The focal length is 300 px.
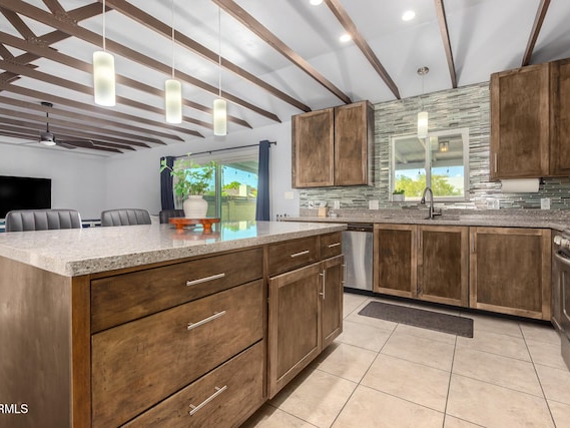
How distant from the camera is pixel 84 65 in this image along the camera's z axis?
280 cm

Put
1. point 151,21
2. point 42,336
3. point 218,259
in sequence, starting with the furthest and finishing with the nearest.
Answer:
point 151,21 > point 218,259 > point 42,336

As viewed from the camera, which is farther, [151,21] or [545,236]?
[545,236]

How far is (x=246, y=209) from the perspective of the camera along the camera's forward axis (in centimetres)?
544

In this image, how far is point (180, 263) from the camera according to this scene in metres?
1.02

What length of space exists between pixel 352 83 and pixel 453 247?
224 cm

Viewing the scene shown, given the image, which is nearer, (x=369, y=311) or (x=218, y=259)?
(x=218, y=259)

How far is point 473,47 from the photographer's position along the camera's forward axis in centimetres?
297

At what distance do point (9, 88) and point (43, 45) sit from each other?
1.28 meters

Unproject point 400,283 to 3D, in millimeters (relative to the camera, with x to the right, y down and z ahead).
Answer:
(1250, 754, 3252)

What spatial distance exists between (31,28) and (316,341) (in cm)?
355

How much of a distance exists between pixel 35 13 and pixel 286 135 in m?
3.32

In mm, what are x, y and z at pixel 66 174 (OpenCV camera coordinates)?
(-5231, -933, 6920)

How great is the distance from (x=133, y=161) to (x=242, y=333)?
702 cm

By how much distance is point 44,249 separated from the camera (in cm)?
92

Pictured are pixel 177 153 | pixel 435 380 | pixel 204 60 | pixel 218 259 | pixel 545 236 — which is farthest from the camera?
pixel 177 153

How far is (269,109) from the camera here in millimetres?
4542

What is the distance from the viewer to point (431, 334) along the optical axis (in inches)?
99.3

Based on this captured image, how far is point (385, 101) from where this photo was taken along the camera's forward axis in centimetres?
398

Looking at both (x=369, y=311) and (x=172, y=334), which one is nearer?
(x=172, y=334)

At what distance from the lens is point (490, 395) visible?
1703 millimetres

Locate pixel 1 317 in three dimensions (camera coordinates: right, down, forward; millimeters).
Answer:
(-1111, 404, 1126)

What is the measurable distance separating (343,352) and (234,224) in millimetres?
1252
